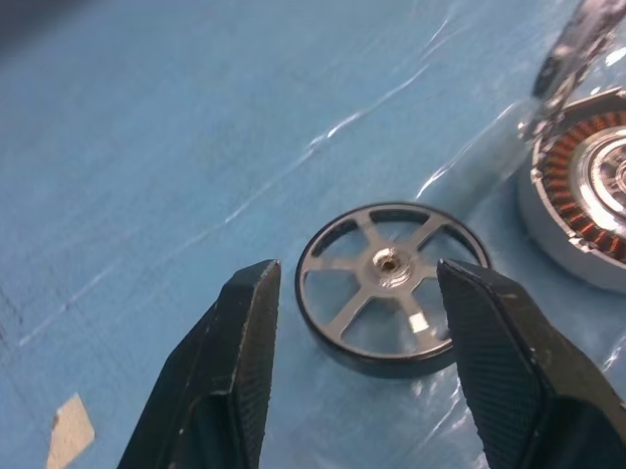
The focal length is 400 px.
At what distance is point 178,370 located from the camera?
0.218 feet

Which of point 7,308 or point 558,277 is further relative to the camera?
point 7,308

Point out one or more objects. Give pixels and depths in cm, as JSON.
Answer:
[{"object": "rotor", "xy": [390, 290], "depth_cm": 17.4}]

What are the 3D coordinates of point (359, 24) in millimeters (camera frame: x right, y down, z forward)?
(32, -147, 276)

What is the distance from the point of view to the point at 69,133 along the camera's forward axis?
0.278 m

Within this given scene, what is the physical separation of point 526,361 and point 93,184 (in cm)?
26.6

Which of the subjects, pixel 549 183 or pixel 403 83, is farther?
pixel 403 83

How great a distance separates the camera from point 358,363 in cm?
17.4

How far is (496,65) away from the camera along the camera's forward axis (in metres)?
0.243

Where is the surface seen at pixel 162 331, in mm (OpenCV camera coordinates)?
(-79, 51, 206)

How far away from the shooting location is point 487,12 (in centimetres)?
26.2

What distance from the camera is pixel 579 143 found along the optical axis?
182mm

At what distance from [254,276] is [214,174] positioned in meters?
0.169

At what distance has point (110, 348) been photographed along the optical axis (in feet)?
0.678

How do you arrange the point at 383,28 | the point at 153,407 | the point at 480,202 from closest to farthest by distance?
the point at 153,407 < the point at 480,202 < the point at 383,28

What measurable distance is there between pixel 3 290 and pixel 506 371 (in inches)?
10.73

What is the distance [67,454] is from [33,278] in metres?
0.103

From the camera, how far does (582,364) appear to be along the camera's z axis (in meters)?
0.063
